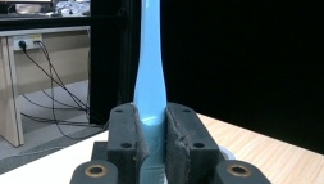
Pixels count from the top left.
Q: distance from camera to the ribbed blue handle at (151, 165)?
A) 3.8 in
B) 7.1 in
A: A) 3.8 in
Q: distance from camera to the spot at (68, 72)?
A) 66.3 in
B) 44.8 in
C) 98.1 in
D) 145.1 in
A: A) 66.3 in
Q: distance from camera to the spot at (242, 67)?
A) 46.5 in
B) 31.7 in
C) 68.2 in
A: A) 46.5 in
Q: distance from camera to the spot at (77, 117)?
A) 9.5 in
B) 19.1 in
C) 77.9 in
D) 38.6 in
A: C) 77.9 in
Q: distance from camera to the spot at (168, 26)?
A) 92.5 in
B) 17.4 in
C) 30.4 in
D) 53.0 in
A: D) 53.0 in
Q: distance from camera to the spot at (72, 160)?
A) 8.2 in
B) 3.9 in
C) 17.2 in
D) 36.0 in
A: C) 17.2 in
